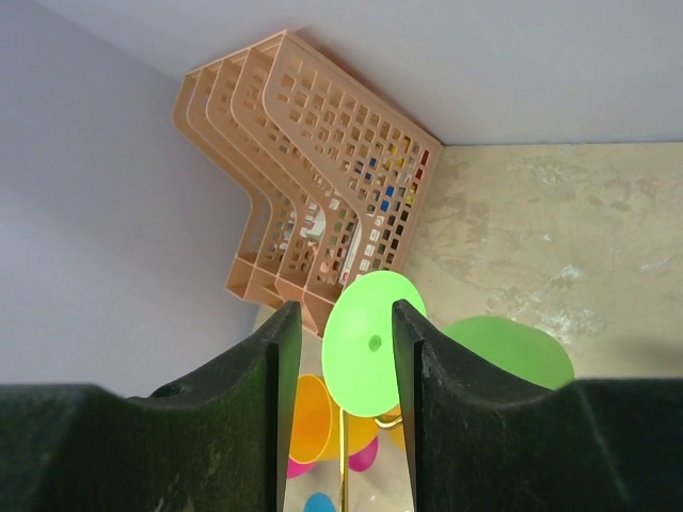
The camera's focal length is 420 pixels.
Say the depth of the surface at (147, 104). [cm] Roughly is fine. Spell it out.
Answer: Sixty-nine centimetres
Is the surface at (311, 304) nearer the camera than the surface at (269, 209) is? Write 1 for yes and 0 for no.
Answer: 1
Is the surface at (218, 317) or is the surface at (185, 88) the farther one from the camera?
Answer: The surface at (218, 317)
Please tell me whether the surface at (204, 137) or the surface at (193, 306) is farther from the camera.
Answer: The surface at (193, 306)
The surface at (218, 317) and the surface at (193, 306): distance, in cm? Roughly is fine. Spell it out.
Answer: Six centimetres
